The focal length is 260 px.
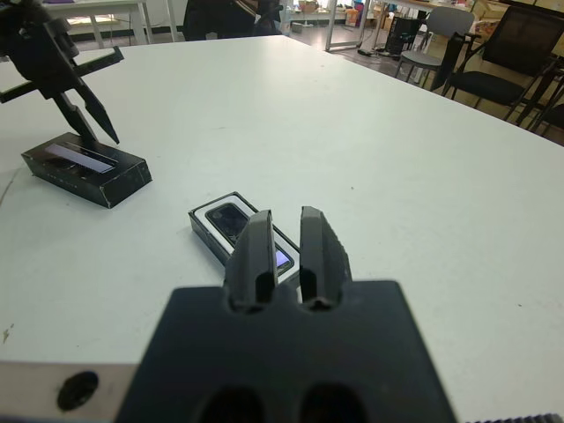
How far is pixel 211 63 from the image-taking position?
1.923ft

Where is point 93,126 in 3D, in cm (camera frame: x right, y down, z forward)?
(-27.2, -13.7, 35.7)

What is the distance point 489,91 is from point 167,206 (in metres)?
2.311

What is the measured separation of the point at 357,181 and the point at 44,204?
32.4 cm

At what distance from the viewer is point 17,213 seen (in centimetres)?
23.4

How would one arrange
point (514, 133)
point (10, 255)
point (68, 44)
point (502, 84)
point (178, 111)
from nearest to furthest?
1. point (10, 255)
2. point (68, 44)
3. point (178, 111)
4. point (514, 133)
5. point (502, 84)

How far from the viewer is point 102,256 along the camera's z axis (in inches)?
8.30

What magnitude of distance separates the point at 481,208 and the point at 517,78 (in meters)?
2.374

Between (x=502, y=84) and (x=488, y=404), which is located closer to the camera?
(x=488, y=404)

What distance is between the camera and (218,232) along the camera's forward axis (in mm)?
211

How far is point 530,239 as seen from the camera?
268 millimetres

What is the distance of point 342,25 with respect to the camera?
4.008 m

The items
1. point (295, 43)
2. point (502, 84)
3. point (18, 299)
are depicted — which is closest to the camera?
point (18, 299)

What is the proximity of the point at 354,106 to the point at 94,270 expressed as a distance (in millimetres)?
461

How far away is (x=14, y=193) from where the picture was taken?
0.253 metres

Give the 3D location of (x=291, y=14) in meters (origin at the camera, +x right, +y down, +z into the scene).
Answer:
(-0.001, -2.737, 3.356)

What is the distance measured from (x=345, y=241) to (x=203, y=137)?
0.798ft

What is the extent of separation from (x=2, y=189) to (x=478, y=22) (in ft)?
10.272

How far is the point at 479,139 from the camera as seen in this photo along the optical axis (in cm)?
42.2

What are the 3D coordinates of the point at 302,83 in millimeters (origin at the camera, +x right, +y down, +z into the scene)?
(24, -296, 540)

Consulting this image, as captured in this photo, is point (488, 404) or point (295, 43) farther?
point (295, 43)

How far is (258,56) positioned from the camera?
0.650 m

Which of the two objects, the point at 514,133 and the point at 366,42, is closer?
the point at 514,133
